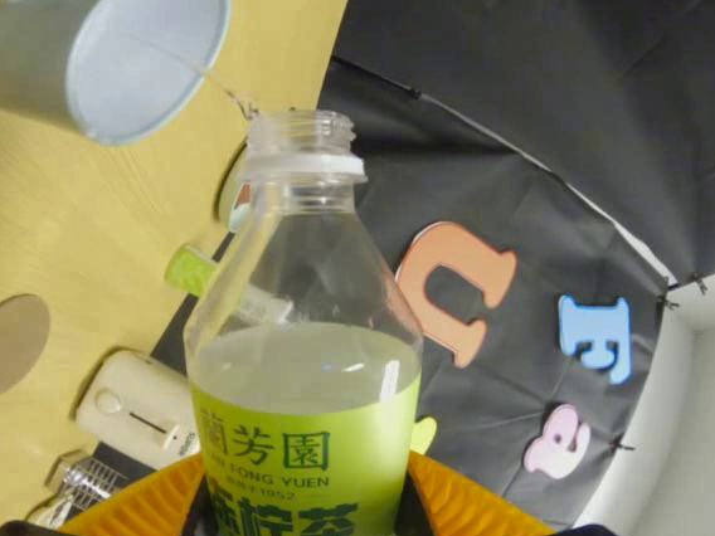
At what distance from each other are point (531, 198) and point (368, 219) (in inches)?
19.23

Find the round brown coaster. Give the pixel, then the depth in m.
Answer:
[5,345], 0.249 m

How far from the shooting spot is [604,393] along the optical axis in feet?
3.475

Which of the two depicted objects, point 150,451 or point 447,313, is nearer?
point 150,451

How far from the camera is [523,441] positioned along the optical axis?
3.068ft

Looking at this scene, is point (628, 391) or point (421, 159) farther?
point (628, 391)

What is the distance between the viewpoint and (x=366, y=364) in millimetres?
89

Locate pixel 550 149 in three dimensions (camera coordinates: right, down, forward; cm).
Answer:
(53.9, -37.8, 98.3)

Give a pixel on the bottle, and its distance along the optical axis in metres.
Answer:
(302, 395), 0.084 metres

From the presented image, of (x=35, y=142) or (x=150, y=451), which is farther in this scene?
(x=150, y=451)

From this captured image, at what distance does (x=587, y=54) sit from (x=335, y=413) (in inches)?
41.65

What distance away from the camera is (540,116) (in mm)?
905

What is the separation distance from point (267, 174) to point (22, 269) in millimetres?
288

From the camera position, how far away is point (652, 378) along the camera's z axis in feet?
3.887

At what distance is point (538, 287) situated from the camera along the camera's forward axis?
3.259 feet

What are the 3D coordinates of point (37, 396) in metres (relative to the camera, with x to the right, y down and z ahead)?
(-0.375, 0.172, 0.343)

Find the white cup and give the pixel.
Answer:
(81, 38)

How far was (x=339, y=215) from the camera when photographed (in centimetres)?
10.3

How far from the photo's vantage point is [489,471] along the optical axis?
891mm

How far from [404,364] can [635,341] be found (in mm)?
1428
